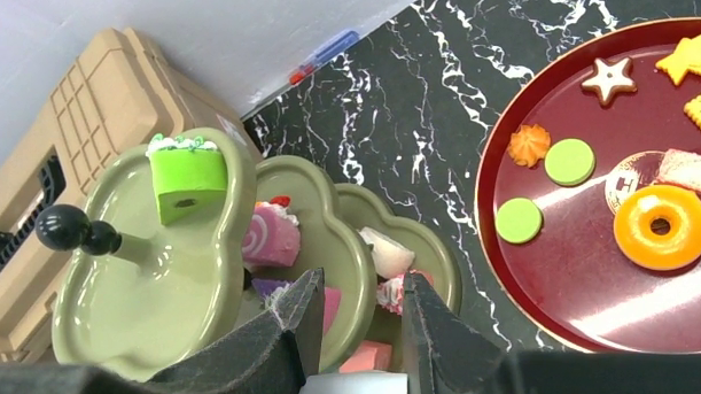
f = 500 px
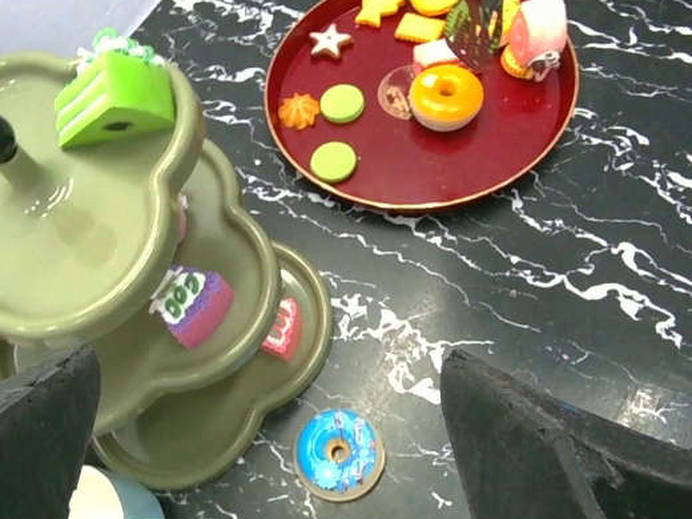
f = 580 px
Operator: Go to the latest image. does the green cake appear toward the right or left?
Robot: left
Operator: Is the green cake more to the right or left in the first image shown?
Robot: left
